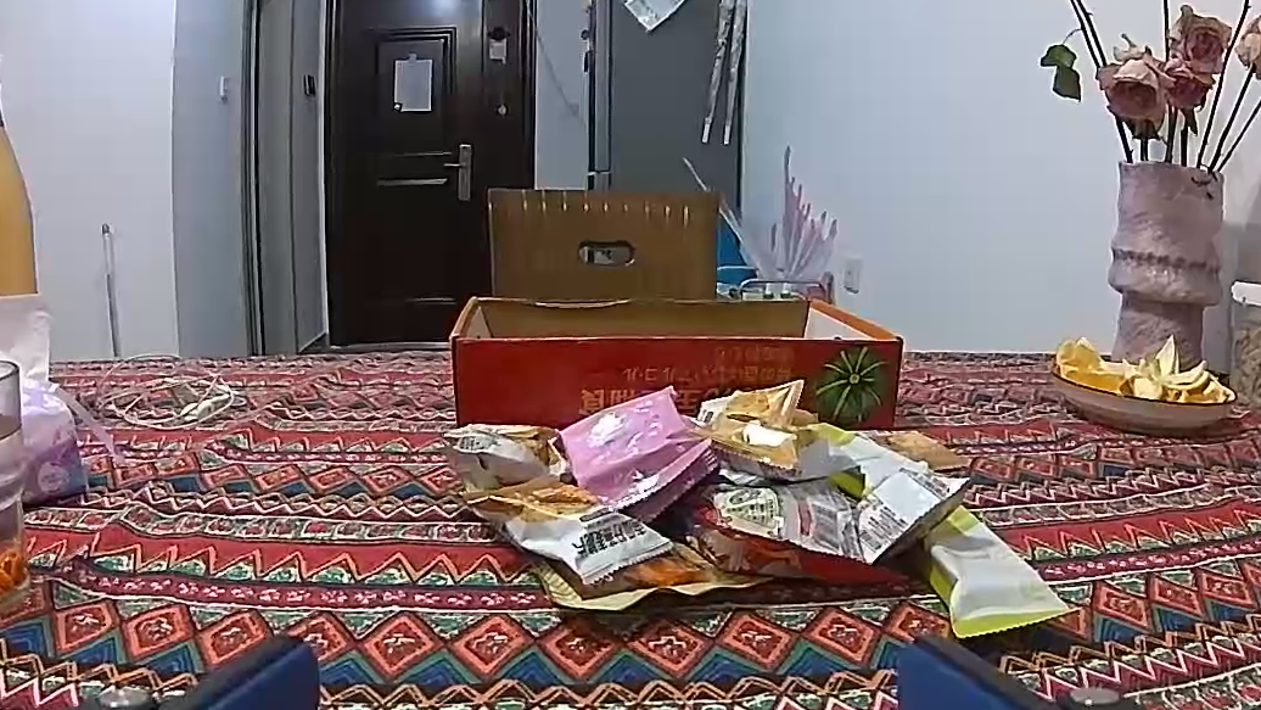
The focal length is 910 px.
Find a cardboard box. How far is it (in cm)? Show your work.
Pixel: (547, 364)
Edge pixels: (453, 362), (899, 364)
Apparent size = √((899 - 453)² + (364 - 362)²) = 446 px
Actual size ≈ 32.6 cm
Distance = focal length · actual size / apparent size = 910 · 32.6 / 446 = 66.5 cm
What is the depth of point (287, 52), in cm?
408.2
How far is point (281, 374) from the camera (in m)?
0.831
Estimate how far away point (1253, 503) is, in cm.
49.3
